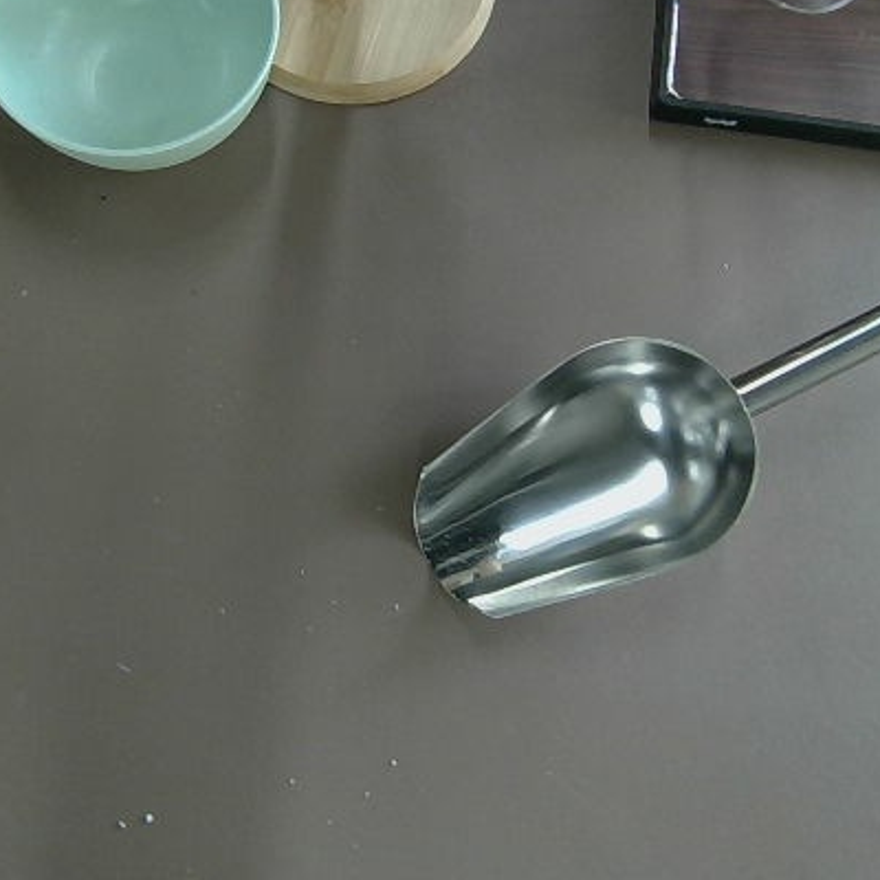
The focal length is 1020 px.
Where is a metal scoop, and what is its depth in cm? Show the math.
Pixel: (614, 467)
Opposite edges: (627, 340), (734, 517)
Size in pixels = sqrt((734 - 627)^2 + (517 - 340)^2) = 207 px
Physical size: about 8.7 cm
Depth = focal length * physical size / size in pixels = 1020 * 8.7 / 207 = 42.9 cm
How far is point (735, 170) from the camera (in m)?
0.508
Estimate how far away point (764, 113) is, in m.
0.505
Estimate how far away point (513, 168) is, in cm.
50.3
